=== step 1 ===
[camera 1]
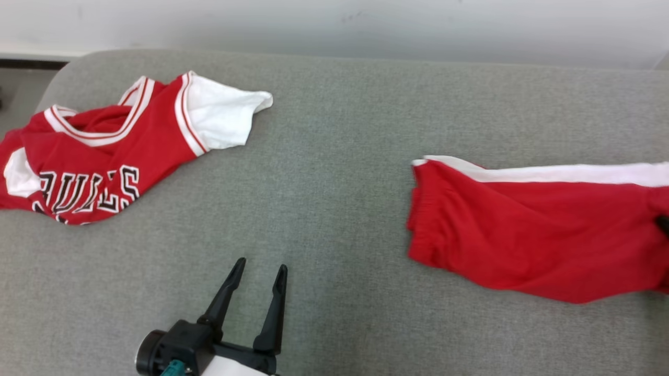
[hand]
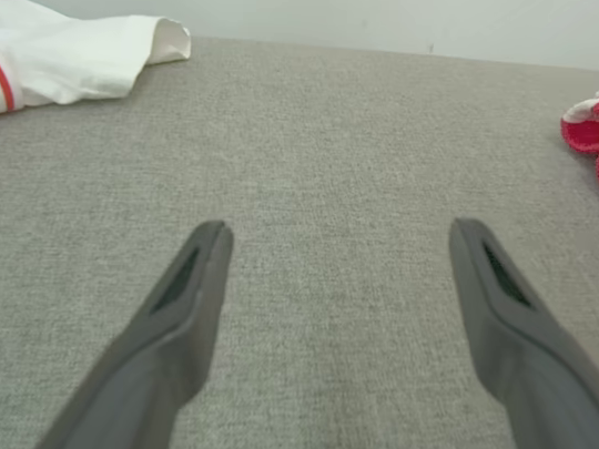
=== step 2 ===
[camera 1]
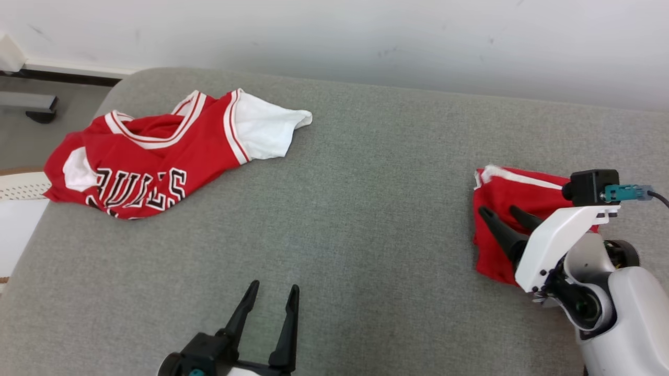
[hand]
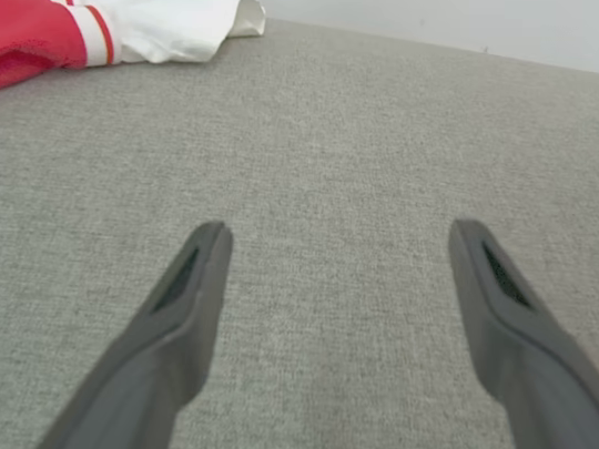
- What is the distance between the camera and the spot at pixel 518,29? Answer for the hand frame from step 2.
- Around 63.4 cm.
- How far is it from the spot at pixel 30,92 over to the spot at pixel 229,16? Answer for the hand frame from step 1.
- Roughly 39.7 cm in a straight line.
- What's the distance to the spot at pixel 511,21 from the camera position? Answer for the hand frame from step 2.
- Somewhere near 62.8 cm.
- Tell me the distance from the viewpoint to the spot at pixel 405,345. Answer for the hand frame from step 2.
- About 18.2 cm.
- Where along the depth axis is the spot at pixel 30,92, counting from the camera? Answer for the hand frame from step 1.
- About 24.2 cm.
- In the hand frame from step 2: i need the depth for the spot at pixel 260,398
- Roughly 16.5 cm.
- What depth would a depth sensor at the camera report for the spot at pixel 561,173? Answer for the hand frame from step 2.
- 26.2 cm.
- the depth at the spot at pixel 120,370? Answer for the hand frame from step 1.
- The depth is 7.3 cm.
